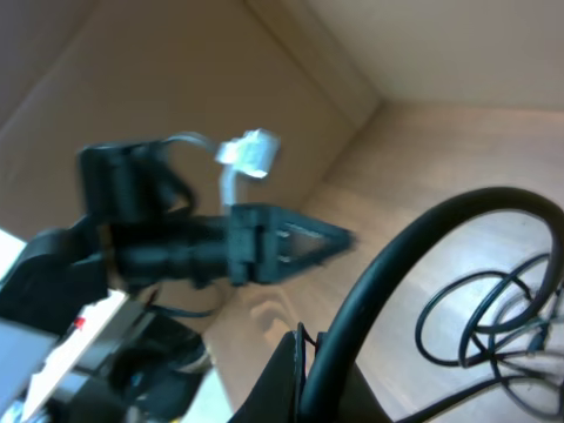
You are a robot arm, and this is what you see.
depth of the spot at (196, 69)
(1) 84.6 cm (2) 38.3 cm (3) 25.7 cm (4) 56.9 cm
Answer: (1) 84.6 cm
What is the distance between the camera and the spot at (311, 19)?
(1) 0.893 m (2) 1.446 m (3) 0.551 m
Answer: (1) 0.893 m
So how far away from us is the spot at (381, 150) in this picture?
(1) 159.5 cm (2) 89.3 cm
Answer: (2) 89.3 cm
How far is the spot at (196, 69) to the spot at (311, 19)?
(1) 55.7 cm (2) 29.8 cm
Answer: (2) 29.8 cm
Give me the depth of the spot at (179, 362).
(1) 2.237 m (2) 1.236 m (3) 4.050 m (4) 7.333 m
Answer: (1) 2.237 m
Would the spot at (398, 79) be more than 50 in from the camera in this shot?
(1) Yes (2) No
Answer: (2) No
